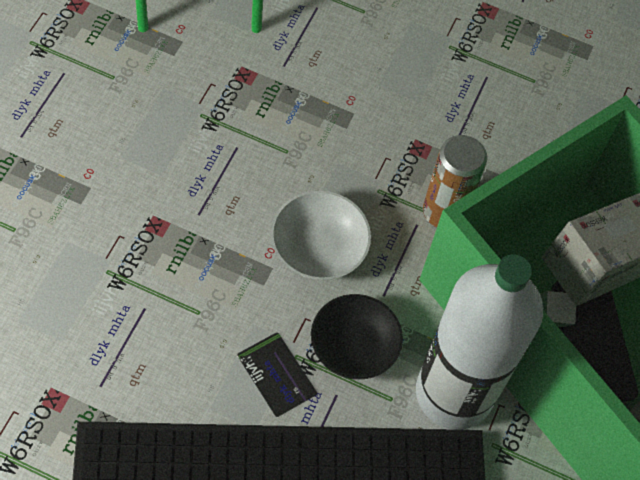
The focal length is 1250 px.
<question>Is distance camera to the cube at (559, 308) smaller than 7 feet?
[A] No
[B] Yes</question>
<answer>[B] Yes</answer>
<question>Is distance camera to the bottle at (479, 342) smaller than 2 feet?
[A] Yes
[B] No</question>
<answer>[B] No</answer>
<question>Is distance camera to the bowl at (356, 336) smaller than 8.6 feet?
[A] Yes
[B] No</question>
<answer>[A] Yes</answer>
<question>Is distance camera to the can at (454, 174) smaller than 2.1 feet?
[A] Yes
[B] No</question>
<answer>[B] No</answer>
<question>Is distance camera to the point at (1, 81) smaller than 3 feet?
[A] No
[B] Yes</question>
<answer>[A] No</answer>
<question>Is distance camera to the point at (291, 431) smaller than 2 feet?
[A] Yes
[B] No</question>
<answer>[B] No</answer>
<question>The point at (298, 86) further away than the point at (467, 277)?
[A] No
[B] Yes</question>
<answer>[B] Yes</answer>
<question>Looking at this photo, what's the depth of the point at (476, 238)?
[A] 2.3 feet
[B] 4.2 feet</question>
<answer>[B] 4.2 feet</answer>
